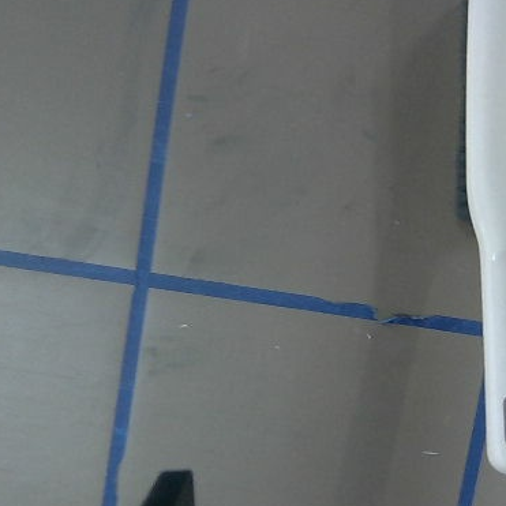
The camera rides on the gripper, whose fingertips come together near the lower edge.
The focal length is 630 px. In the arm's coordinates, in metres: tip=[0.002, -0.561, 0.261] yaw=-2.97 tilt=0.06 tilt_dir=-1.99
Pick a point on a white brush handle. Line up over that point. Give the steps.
White brush handle: pixel (502, 6)
Spot straight below the gripper: (344, 323)
Error right in the picture ≈ 0.088 m
Error up in the picture ≈ 0.186 m
Picture right, in the arm's axes = (cos(yaw), sin(yaw)) = (cos(-2.97), sin(-2.97)) = (-0.985, -0.171)
Picture up, in the arm's axes = (-sin(yaw), cos(yaw)) = (0.171, -0.985)
Move = error right × picture right + error up × picture up = 0.088 × (-0.985, -0.171) + 0.186 × (0.171, -0.985) = (-0.055, -0.198) m
Target = tip + move = (0.002, -0.561) + (-0.055, -0.198) = (-0.053, -0.759) m
Length of the move = √((-0.055)² + (-0.198)²) = 0.205 m
Lined up before moving (within 0.02 m)? 0.205 ≥ 0.02, so no
